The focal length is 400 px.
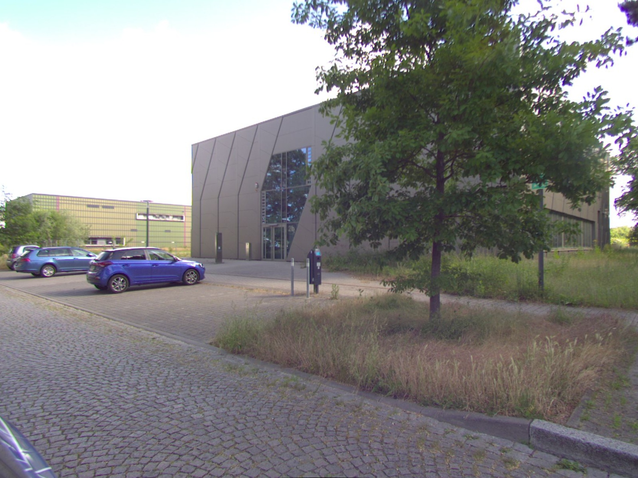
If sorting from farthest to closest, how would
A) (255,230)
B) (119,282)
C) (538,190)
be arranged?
(255,230) > (119,282) > (538,190)

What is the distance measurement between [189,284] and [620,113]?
13956 mm

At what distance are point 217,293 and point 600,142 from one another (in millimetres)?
10904

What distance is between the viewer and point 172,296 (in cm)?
1241

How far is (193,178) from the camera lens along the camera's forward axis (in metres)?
35.4

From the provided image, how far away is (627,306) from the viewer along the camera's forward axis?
8.65 meters

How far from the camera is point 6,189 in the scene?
28041 mm

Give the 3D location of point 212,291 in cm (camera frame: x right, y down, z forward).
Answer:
(-352, 170, 1323)

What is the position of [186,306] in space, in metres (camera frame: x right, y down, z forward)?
(-3.39, 1.70, 10.28)

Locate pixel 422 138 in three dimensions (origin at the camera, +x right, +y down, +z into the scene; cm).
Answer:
(134, -126, 510)

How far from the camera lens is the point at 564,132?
15.5 ft

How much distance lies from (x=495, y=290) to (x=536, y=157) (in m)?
6.54

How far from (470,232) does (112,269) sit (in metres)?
11.7

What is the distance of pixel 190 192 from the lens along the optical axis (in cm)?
3534

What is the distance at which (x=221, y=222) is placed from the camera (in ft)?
106

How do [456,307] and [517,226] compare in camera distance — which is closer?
[517,226]

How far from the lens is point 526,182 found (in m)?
5.00

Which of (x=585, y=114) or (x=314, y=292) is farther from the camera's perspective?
(x=314, y=292)

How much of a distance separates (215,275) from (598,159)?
1695 cm

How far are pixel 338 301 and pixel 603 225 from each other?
36451 millimetres

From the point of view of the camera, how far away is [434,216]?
17.4 ft

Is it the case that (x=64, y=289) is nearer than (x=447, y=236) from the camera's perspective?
No

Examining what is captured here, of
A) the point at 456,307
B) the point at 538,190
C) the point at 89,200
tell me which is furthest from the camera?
the point at 89,200
